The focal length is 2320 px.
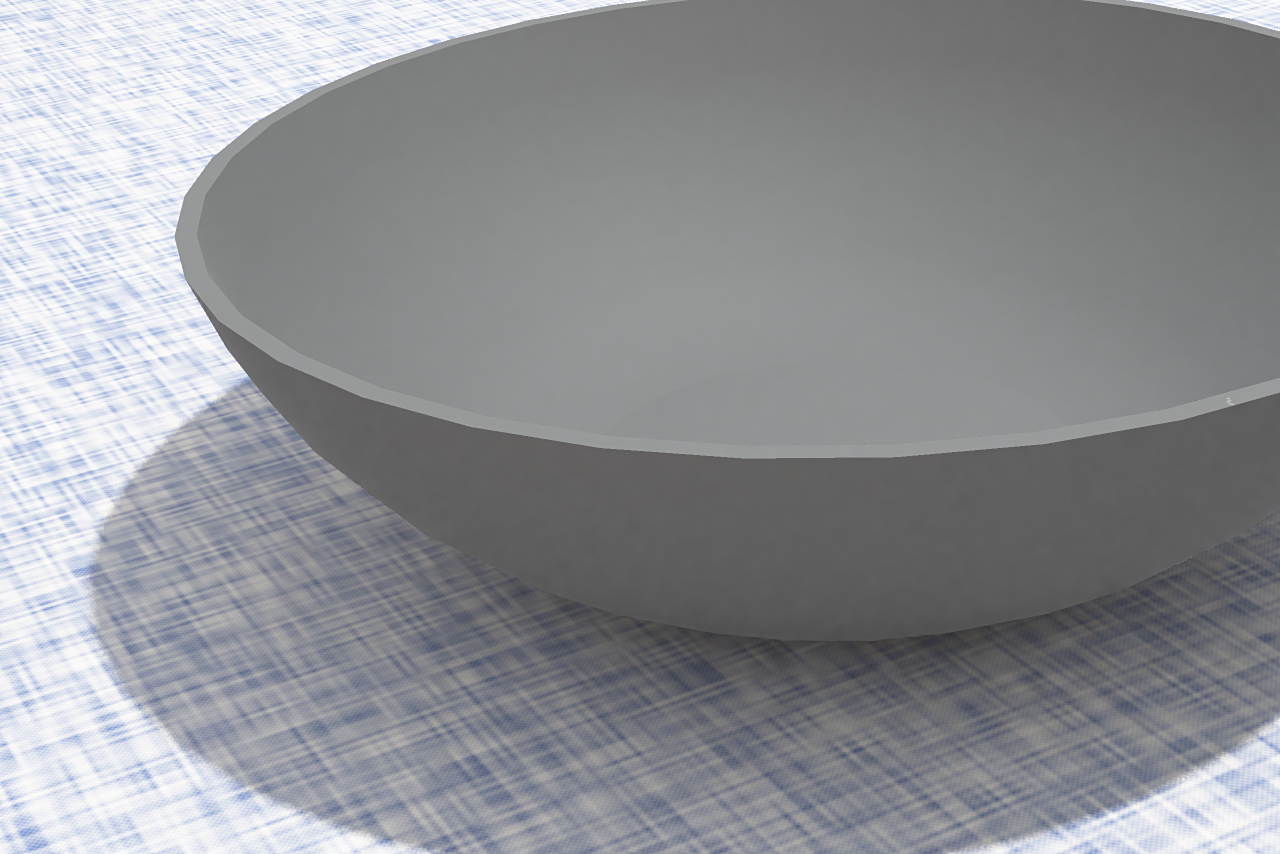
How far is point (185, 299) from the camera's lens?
43.2 centimetres

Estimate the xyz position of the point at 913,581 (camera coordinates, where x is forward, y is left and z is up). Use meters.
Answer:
(0.264, -0.031, -0.018)

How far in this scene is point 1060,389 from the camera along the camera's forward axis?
14.44 inches

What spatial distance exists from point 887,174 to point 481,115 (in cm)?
7.1

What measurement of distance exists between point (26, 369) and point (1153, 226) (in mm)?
194

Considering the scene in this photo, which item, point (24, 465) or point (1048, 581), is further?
point (24, 465)

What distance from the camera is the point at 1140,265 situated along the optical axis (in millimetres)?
377

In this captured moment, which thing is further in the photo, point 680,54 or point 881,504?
point 680,54

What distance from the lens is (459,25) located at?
1.915 feet

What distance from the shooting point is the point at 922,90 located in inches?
15.91

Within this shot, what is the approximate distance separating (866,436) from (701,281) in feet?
0.17

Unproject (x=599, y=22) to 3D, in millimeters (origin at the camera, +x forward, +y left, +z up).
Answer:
(401, 7, 70)

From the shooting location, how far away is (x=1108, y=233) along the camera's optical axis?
1.259ft

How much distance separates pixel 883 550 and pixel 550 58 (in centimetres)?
16.6

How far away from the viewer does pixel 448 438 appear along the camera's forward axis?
0.859 ft

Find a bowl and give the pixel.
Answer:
[780, 301]

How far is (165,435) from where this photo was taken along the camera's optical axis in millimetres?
380

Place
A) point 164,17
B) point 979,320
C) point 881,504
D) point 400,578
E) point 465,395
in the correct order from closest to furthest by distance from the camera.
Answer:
1. point 881,504
2. point 400,578
3. point 465,395
4. point 979,320
5. point 164,17
